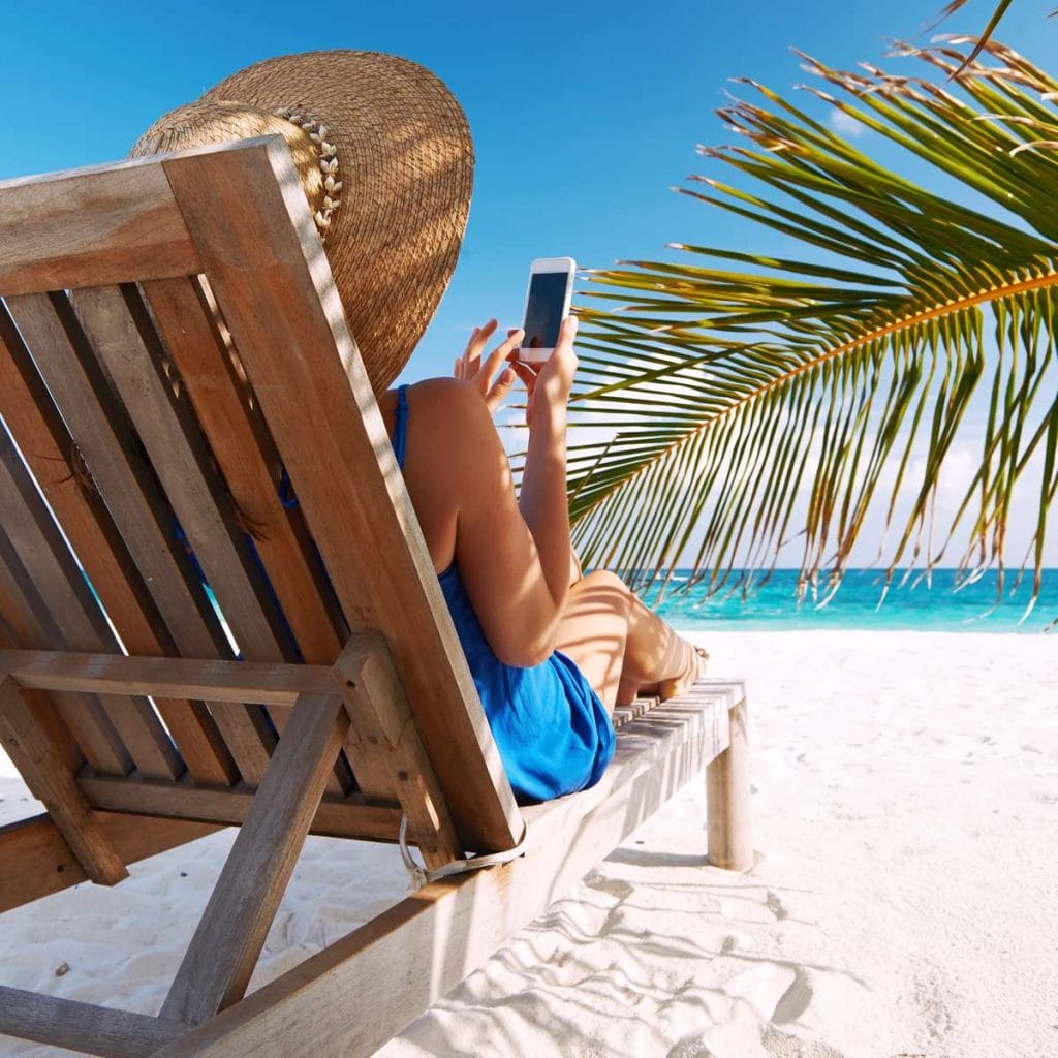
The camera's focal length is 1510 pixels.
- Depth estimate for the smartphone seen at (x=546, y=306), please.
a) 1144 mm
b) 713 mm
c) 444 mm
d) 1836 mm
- d
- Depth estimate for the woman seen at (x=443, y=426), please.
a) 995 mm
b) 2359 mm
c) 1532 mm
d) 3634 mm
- c
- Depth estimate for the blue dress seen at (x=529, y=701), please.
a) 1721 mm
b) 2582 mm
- a
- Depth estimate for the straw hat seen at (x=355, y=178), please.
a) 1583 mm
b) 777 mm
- a
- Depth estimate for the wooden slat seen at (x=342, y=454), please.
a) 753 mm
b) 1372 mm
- b
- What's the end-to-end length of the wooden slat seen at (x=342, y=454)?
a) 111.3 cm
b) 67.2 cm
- b
